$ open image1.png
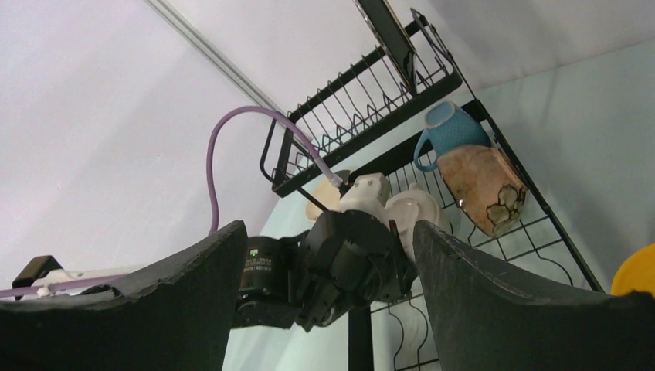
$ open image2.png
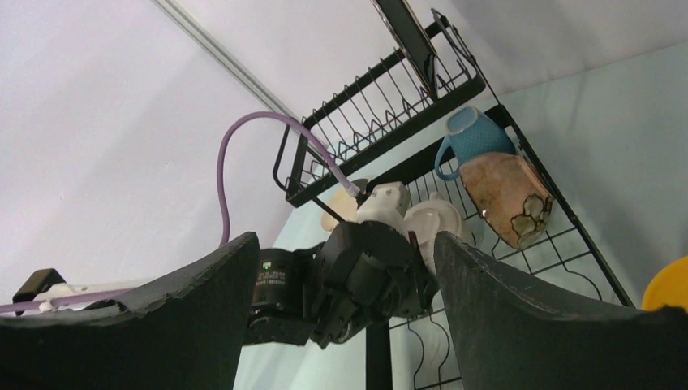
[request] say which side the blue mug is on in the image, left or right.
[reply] Right
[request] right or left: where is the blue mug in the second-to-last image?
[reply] Right
